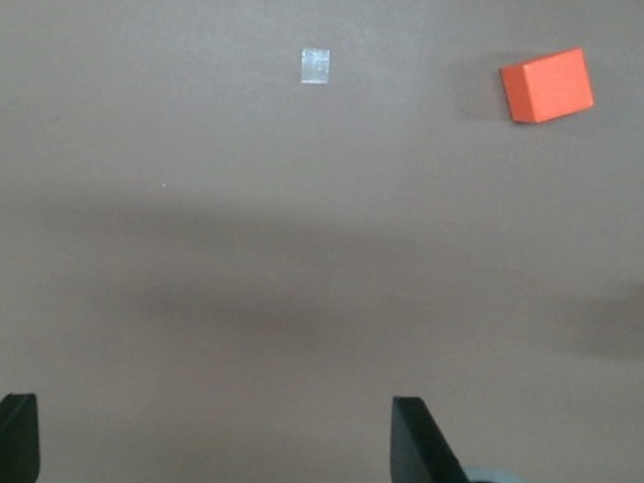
Input: how much sideways and how much vertical for the gripper to target the orange cube at (547,85)
Use meters. Round it. Format: JSON Use signs: + is right and down.
Output: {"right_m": 0.25, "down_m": -0.11}
Input: Along the line the hand is pointing, how far ahead of the fingertips does the orange cube at (547,85) lie (meters)? Round it. Format: JSON
Output: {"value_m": 0.33}
